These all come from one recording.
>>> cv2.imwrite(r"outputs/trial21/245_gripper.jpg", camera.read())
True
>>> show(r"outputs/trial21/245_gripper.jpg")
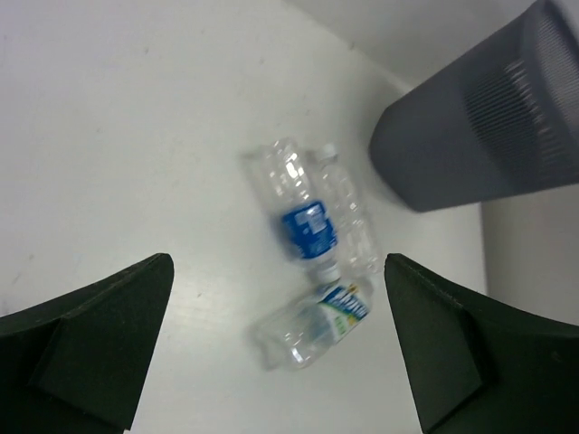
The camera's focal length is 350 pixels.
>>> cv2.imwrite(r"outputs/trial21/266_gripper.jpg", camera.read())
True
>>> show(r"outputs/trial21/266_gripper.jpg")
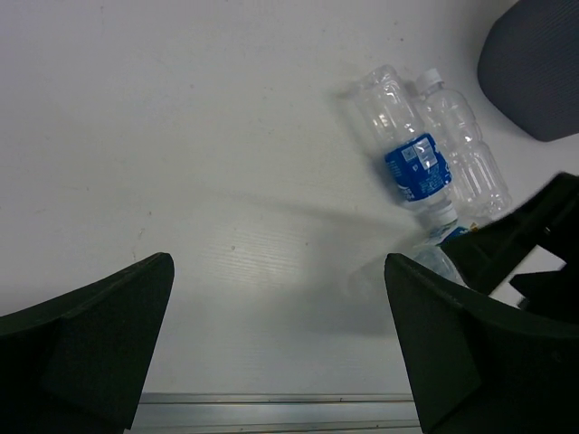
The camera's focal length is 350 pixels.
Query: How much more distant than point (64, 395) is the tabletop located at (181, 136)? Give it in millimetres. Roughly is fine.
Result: 298 mm.
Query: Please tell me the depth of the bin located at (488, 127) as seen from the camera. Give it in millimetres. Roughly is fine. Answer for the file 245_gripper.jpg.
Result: Roughly 484 mm from the viewpoint.
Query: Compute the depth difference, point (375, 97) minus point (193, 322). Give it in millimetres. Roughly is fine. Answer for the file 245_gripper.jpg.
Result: That's about 302 mm.
